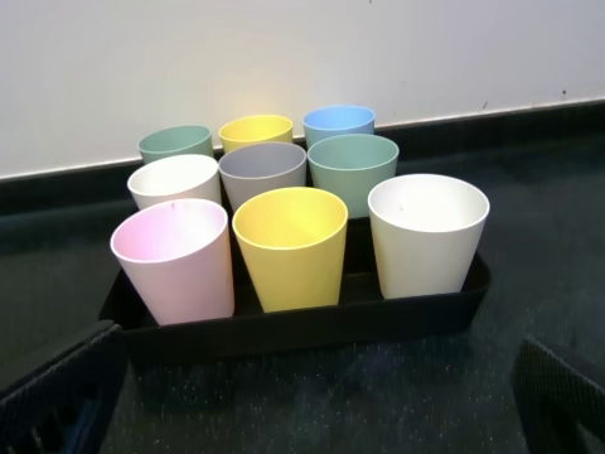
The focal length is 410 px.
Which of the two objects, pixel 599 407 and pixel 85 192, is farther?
pixel 85 192

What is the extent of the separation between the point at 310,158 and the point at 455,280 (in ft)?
0.519

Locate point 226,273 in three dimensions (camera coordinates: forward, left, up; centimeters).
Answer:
(27.4, 5.1, -3.1)

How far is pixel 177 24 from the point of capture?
15.98 inches

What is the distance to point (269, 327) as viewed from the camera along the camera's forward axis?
0.263 meters

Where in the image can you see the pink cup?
(174,257)

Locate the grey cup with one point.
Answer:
(262, 170)

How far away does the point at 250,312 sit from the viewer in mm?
305

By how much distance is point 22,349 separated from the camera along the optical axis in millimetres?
303

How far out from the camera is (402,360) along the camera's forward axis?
0.265m

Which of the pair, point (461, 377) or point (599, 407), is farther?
point (461, 377)

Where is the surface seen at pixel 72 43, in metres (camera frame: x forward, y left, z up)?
(0.403, 0.230, 0.183)

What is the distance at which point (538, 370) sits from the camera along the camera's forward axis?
8.1cm

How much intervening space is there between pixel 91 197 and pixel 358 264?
33.5cm

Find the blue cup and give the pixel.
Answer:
(340,121)

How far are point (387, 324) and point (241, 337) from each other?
97 millimetres

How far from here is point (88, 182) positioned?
1.538 ft

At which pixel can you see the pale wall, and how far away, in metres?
(306,52), 0.436 metres

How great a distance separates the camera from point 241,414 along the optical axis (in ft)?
0.792

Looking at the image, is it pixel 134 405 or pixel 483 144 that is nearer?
pixel 134 405

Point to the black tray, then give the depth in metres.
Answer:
[306, 320], 0.263 metres

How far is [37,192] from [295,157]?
32.2 cm
